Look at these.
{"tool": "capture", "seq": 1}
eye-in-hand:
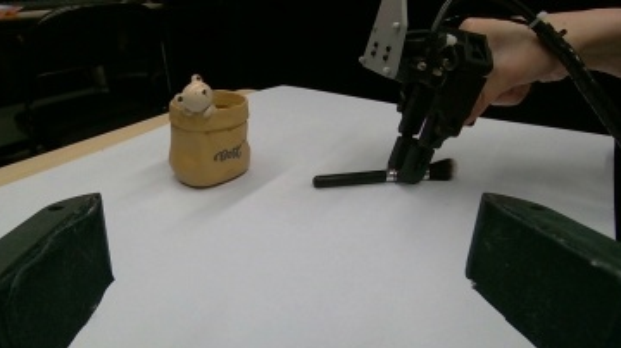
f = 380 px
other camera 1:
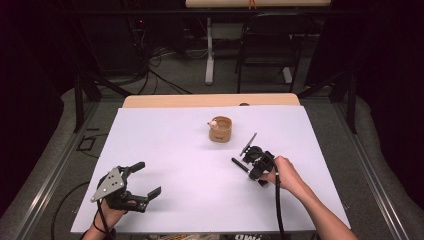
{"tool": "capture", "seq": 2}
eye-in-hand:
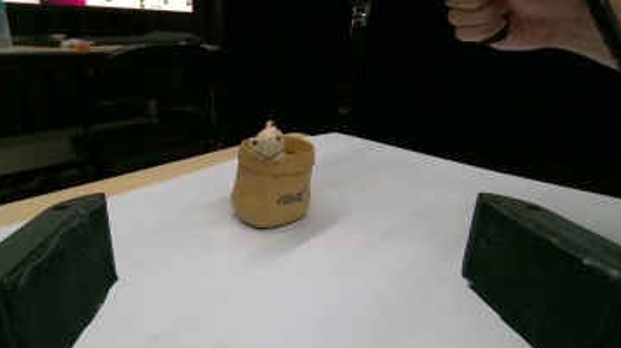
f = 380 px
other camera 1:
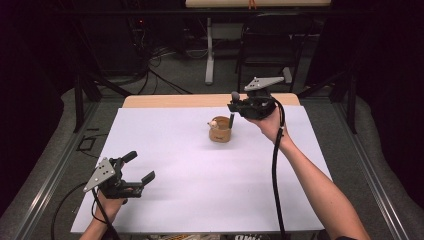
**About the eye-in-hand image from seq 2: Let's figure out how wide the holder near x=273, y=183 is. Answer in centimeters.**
7.3

